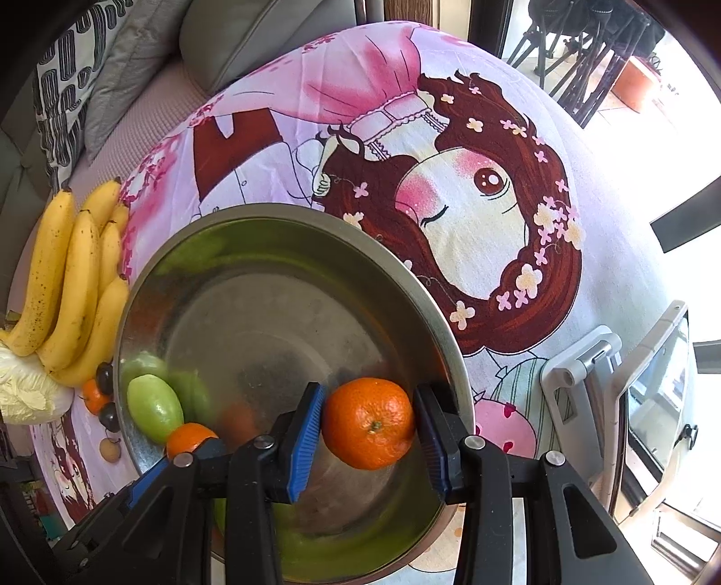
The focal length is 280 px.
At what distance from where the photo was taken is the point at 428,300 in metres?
0.11

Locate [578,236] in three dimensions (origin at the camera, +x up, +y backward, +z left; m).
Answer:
(0.049, -0.126, -0.129)

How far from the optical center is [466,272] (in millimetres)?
136

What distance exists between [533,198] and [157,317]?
255 mm

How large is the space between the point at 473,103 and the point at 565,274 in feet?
0.44

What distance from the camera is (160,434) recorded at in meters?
0.13

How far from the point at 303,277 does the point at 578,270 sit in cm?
16.1

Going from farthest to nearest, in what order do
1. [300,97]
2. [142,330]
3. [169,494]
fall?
[300,97] → [142,330] → [169,494]

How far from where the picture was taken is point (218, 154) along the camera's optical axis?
0.580 feet

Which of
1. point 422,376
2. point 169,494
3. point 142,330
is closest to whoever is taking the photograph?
point 169,494

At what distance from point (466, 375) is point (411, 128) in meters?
0.15

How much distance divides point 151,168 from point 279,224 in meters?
0.23

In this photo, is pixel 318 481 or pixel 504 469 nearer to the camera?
pixel 504 469

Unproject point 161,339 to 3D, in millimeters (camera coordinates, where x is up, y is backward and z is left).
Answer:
(-16, -159, 147)

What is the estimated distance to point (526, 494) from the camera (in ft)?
0.20

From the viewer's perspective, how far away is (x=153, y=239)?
0.18m

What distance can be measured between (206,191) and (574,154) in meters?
0.28

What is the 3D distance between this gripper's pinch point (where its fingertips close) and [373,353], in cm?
2.2

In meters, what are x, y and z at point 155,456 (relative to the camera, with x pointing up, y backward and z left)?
(-0.105, -0.143, 0.158)

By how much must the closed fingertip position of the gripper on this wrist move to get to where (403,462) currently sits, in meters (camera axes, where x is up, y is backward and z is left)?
(-0.041, -0.004, -0.019)

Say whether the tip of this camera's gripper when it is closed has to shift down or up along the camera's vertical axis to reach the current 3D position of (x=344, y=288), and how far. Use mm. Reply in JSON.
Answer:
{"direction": "up", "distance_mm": 51}

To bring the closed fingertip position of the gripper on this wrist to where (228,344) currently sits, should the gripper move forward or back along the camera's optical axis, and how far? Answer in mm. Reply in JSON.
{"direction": "forward", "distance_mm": 28}

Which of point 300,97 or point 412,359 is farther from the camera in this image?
point 300,97

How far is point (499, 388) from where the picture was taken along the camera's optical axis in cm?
13.0

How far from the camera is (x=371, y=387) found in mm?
108

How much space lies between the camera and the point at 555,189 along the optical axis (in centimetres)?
12.9

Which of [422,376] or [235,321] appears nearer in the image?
[422,376]
